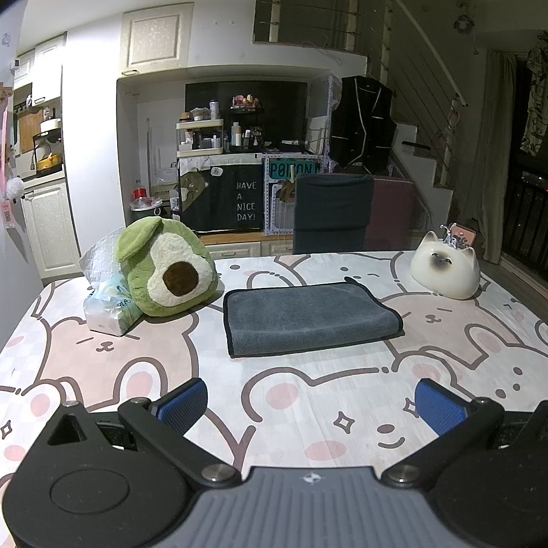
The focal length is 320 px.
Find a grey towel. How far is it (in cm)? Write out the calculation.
Location: (310, 318)
Endpoints: (224, 326), (388, 307)
Size in the image = sqrt((388 - 224)^2 + (326 - 307)^2) = 165 px
Actual size: about 29.7 cm
Depth = focal length * actual size / size in the image = 320 * 29.7 / 165 = 57.6 cm
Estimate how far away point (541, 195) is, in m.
2.231
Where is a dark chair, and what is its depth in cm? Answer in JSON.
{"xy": [333, 219], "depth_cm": 141.6}
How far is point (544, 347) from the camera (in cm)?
53.0
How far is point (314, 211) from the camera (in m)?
1.360
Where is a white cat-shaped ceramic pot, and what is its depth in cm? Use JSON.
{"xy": [445, 270], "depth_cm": 65.1}
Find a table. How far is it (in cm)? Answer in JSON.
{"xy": [101, 367], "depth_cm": 42.1}
